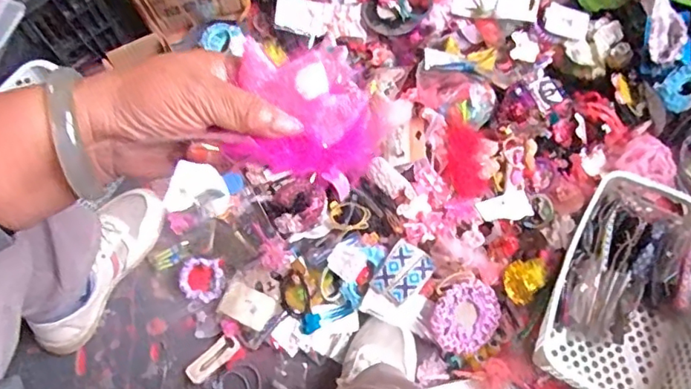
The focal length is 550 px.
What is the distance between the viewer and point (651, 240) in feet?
2.526

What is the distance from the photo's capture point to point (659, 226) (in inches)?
30.70

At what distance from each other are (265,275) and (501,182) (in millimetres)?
356

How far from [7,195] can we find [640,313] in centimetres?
77.7

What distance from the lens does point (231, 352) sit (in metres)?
0.745

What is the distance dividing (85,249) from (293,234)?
0.259 metres

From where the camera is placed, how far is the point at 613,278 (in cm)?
74.3

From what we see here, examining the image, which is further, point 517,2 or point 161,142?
point 517,2

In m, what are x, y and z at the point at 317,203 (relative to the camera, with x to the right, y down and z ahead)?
(-0.038, 0.012, 0.756)

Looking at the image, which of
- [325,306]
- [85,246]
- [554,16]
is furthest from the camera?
[554,16]

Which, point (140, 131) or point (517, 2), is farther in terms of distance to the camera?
point (517, 2)

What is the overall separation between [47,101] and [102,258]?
0.460 meters

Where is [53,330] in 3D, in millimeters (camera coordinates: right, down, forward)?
(-369, 173, 699)

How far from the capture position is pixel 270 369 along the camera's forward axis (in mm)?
744

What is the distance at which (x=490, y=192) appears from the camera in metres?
0.771

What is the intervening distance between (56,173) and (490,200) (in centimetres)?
58.3

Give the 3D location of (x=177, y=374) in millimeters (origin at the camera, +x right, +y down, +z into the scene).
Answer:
(-227, 243, 745)

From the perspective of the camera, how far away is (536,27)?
84.0cm

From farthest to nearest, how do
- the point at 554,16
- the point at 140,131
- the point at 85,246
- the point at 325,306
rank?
the point at 554,16
the point at 325,306
the point at 85,246
the point at 140,131

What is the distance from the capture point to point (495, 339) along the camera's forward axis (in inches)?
29.40

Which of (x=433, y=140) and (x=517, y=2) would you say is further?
(x=517, y=2)

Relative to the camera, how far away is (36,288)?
0.572m

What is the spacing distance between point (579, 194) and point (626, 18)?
0.941 ft
